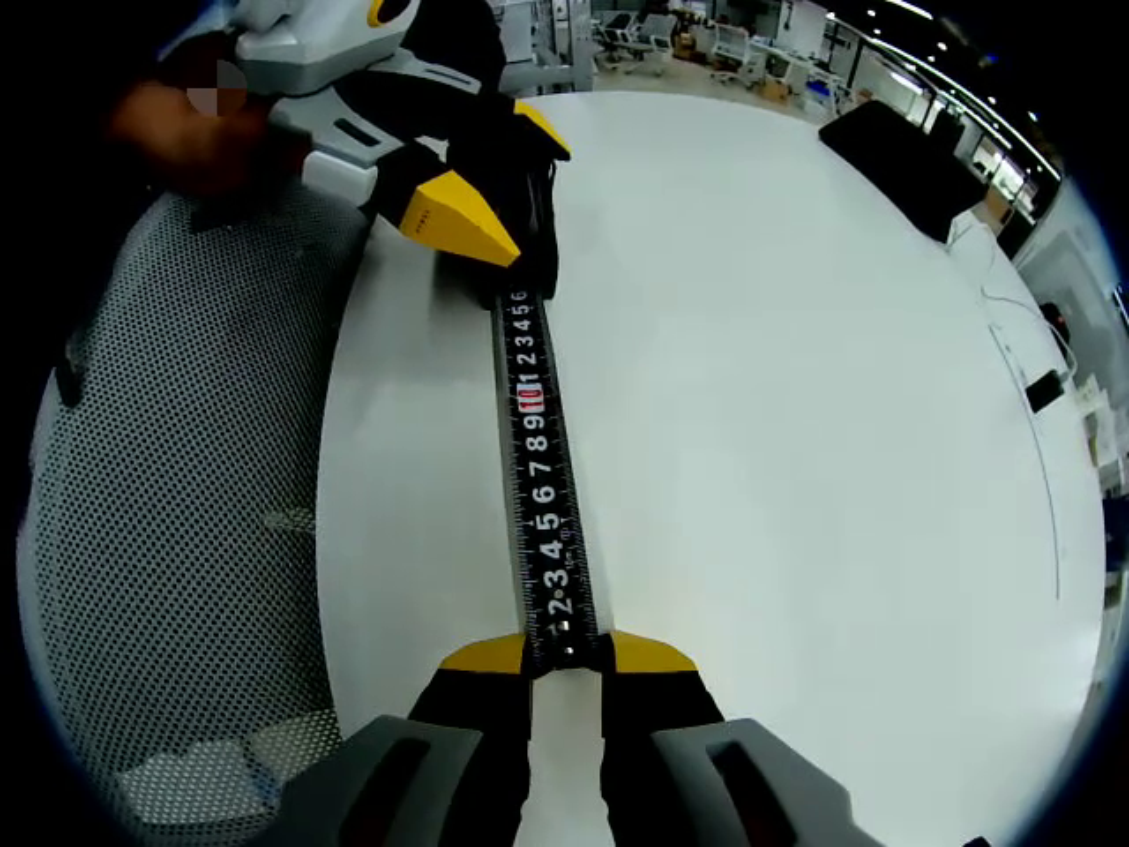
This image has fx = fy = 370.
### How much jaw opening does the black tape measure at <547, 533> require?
Around 2.3 centimetres across.

